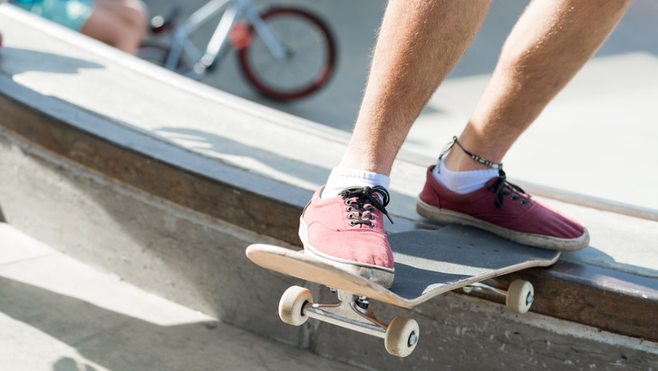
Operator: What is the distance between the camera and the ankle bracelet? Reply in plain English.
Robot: Approximately 4.7 feet.
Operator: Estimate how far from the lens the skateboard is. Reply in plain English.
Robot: Maybe 3.9 feet.
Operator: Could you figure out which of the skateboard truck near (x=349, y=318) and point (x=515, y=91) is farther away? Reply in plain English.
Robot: Point (x=515, y=91) lies farther out.
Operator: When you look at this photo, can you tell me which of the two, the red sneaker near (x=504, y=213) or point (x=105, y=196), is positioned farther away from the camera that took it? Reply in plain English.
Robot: Point (x=105, y=196) is further away.
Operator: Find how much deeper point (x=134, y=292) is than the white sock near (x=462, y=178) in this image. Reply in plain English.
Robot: Point (x=134, y=292) sits 0.8 feet further back.
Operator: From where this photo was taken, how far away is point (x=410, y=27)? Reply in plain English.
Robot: 4.0 feet, roughly.
